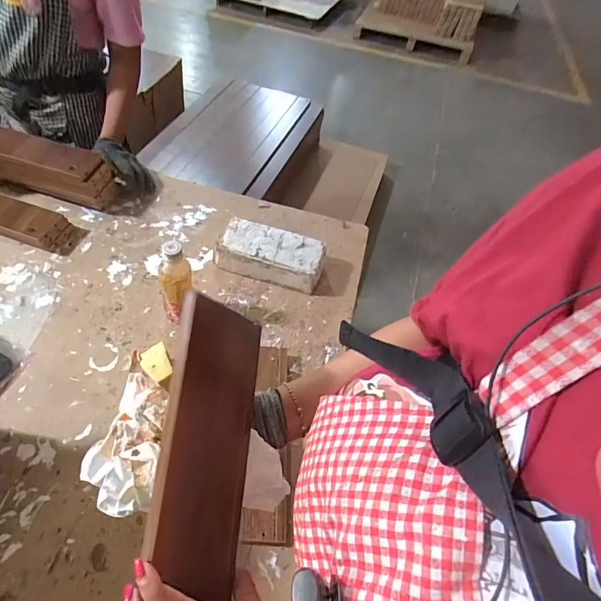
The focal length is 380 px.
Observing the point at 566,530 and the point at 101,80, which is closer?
the point at 566,530

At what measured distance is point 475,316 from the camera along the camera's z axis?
0.753ft

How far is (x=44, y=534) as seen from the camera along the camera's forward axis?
444 mm

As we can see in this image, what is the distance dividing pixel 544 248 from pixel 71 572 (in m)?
0.593

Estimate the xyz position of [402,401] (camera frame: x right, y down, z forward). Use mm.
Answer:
(64, 67, 251)

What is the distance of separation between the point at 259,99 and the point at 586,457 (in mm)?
2763

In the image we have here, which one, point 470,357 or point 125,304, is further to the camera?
point 125,304

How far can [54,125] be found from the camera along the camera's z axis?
37.36 inches

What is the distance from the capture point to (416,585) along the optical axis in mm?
182

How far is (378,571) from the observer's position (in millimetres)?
200

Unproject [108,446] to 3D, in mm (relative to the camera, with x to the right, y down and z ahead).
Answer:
(-181, 138, 327)

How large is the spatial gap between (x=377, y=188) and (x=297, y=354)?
2306 mm

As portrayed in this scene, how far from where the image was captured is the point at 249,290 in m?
0.776

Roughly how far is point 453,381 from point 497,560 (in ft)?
0.285

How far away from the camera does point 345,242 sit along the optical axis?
0.918 metres

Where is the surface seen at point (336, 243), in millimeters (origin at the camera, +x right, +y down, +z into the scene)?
(74, -127, 905)

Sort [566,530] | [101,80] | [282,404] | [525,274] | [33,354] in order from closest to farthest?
[566,530] → [525,274] → [282,404] → [33,354] → [101,80]

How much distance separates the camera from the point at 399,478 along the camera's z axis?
8.38 inches

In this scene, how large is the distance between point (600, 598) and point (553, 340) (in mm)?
103

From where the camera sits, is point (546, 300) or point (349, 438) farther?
point (349, 438)

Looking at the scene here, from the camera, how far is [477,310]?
23.3cm

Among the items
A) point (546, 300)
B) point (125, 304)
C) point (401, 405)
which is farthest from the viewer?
point (125, 304)

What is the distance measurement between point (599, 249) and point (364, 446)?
6.22 inches
